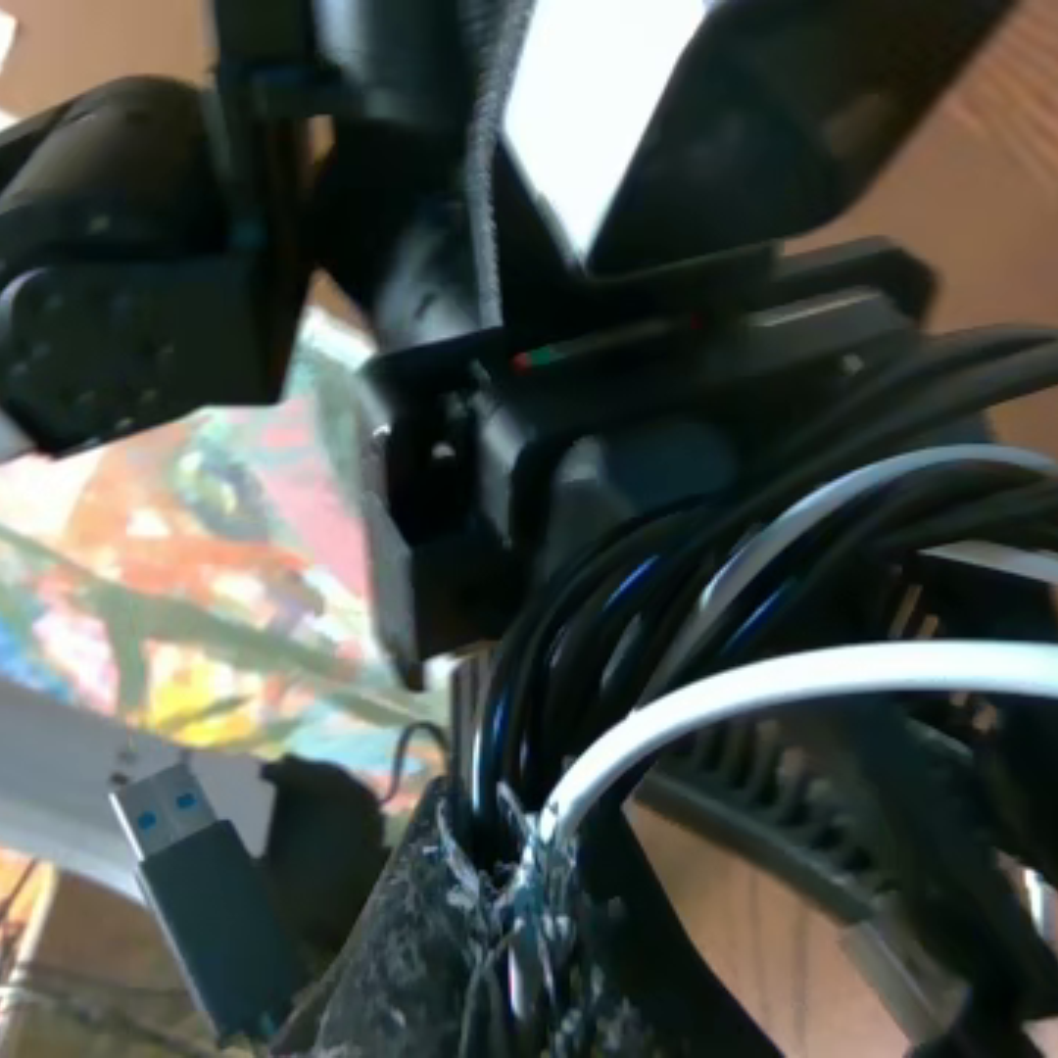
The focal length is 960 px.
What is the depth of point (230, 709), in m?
1.28
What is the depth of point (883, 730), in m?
0.11
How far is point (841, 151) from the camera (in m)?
0.11
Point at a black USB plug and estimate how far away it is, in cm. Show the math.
Location: (204, 886)
Opposite edges: (163, 926), (262, 880)
Size in pixels = sqrt((262 - 163)^2 + (926 - 880)^2) = 109 px
True size: about 4.2 cm
Depth = focal length * true size / size in pixels = 960 * 4.2 / 109 = 37.0 cm
